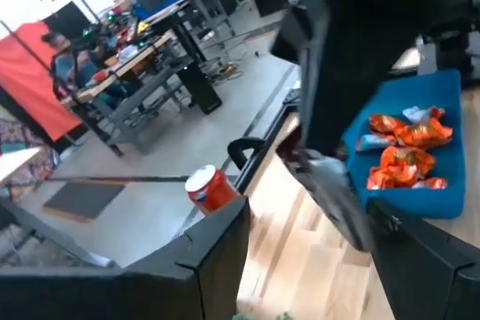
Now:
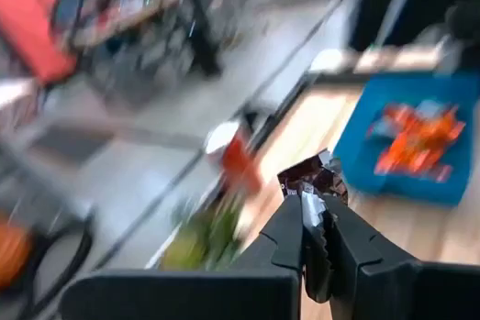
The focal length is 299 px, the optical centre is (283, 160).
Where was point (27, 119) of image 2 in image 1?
[45, 179]
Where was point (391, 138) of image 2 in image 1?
[380, 152]
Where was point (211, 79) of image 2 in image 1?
[212, 111]
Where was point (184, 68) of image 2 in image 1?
[185, 104]
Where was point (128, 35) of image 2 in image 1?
[127, 83]
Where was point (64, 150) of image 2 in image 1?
[81, 203]
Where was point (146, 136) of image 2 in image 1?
[156, 176]
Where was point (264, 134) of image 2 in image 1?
[252, 166]
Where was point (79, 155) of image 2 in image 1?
[95, 205]
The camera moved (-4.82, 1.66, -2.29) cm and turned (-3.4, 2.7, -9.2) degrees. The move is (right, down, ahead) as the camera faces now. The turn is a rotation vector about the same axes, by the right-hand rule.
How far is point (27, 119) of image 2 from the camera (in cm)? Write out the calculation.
Same point in image 1: (45, 179)
Lens distortion: small
Without the rotation = (45, 179) rotated by (3.4, -2.7, 9.2) degrees = (22, 121)
Shift in x = 22 - 27 = -5 px, too small to triangulate
Depth ≈ 395.7 cm
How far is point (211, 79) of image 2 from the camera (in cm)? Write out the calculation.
Same point in image 1: (212, 111)
Lens distortion: small
Without the rotation = (212, 111) rotated by (3.4, -2.7, 9.2) degrees = (206, 80)
Shift in x = 206 - 211 = -5 px, too small to triangulate
Depth ≈ 344.6 cm
